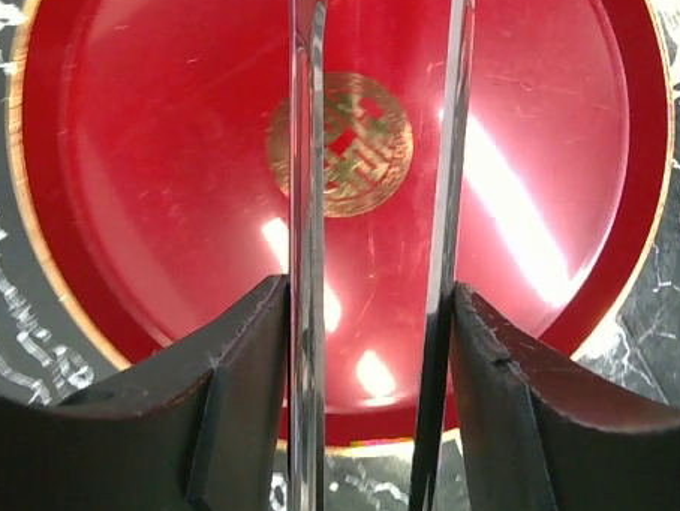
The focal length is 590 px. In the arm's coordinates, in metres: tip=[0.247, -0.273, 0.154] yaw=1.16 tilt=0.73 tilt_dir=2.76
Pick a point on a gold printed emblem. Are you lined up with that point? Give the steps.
Gold printed emblem: pixel (367, 156)
Where the gripper would land if lowered straight down: (380, 222)
Offset right in the image ≈ -0.006 m
Offset up in the image ≈ 0.032 m
Image right, in the arm's axes = (cos(yaw), sin(yaw)) = (cos(1.16), sin(1.16)) = (0.399, 0.917)
Image up, in the arm's axes = (-sin(yaw), cos(yaw)) = (-0.917, 0.399)
Move = offset right * image right + offset up * image up = -0.006 * (0.399, 0.917) + 0.032 * (-0.917, 0.399) = (-0.032, 0.007) m
Target = tip + move = (0.247, -0.273) + (-0.032, 0.007) = (0.215, -0.266) m
Distance to move = sqrt((-0.032)^2 + 0.007^2) = 0.033 m
Lined up (within 0.02 m)? 0.033 >= 0.02, so no
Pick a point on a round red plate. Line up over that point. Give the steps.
Round red plate: pixel (147, 108)
Where the gripper would land if lowered straight down: (380, 222)
Offset right in the image ≈ -0.115 m
Offset up in the image ≈ 0.054 m
Image right, in the arm's axes = (cos(yaw), sin(yaw)) = (cos(1.16), sin(1.16)) = (0.399, 0.917)
Image up, in the arm's axes = (-sin(yaw), cos(yaw)) = (-0.917, 0.399)
Move = offset right * image right + offset up * image up = -0.115 * (0.399, 0.917) + 0.054 * (-0.917, 0.399) = (-0.095, -0.084) m
Target = tip + move = (0.247, -0.273) + (-0.095, -0.084) = (0.152, -0.357) m
Distance to move = sqrt((-0.095)^2 + (-0.084)^2) = 0.127 m
Lined up already (within 0.02 m)? 0.127 >= 0.02, so no
